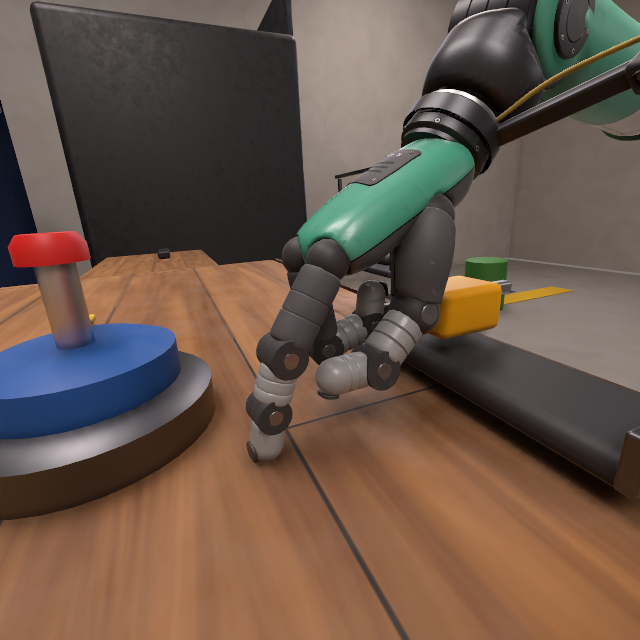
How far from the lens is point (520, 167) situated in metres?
5.726

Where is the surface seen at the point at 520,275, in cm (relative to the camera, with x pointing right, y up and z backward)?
(266.4, 59.1, -471.5)

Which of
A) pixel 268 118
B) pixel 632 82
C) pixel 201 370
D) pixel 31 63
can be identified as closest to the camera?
pixel 632 82

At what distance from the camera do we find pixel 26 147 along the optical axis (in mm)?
3370

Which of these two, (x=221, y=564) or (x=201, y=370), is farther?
(x=201, y=370)

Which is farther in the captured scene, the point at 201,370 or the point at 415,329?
the point at 201,370

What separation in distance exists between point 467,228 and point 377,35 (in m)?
2.935

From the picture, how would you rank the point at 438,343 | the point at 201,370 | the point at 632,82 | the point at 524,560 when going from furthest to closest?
the point at 438,343, the point at 201,370, the point at 632,82, the point at 524,560

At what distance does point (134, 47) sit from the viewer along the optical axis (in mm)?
2051

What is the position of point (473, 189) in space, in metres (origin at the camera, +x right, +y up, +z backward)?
(2.392, 2.034, -5.531)

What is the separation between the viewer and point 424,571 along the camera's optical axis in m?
0.131

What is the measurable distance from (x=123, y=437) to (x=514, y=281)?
194.21 inches

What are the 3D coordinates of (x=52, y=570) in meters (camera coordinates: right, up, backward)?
(-0.105, -0.098, -0.139)

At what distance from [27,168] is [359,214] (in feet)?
14.819

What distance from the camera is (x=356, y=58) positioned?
4.337 meters

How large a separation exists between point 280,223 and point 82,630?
2.663 meters

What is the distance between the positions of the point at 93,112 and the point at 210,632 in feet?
8.734

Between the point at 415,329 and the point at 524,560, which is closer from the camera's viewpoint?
the point at 524,560

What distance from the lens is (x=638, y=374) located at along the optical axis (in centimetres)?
199.9

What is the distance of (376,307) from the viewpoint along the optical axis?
0.764 ft

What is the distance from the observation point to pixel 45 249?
0.185 meters

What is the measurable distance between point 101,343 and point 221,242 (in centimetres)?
243.3

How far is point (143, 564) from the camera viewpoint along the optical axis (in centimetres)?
13.9
